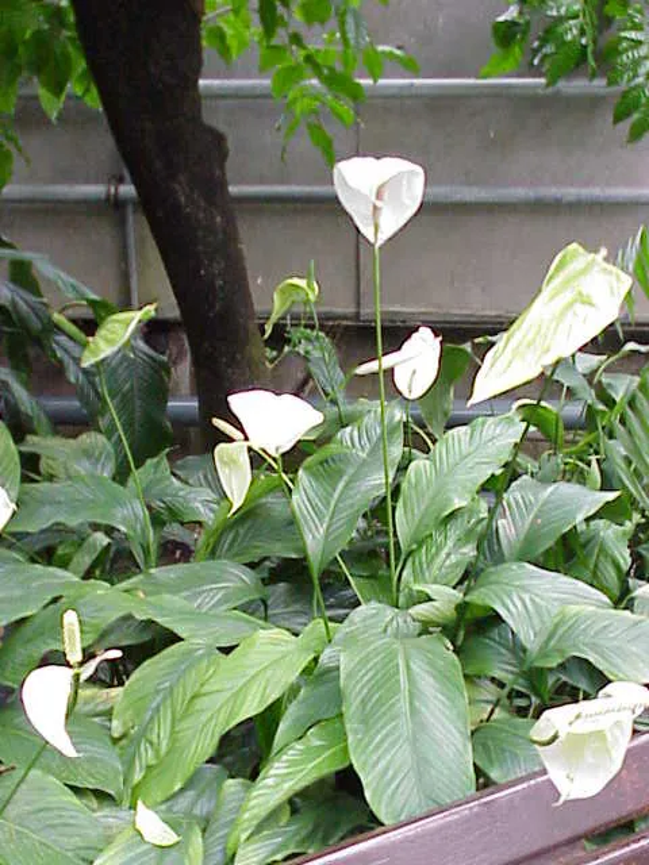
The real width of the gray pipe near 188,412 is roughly 6 cm.
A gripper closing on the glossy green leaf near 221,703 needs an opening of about 12 cm.
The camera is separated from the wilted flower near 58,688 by 133 cm.
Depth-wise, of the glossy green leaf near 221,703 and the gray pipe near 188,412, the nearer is the glossy green leaf.
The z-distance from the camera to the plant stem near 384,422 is 179 cm.
